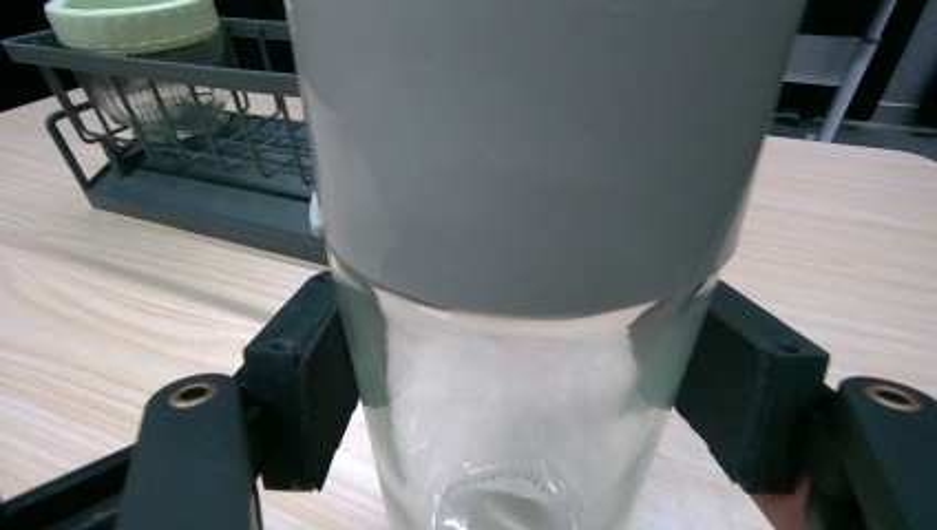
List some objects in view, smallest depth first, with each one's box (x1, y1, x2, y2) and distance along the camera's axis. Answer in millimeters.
glass jar: [46, 0, 230, 141], 254 mm
dark gray metal rack: [4, 20, 325, 263], 288 mm

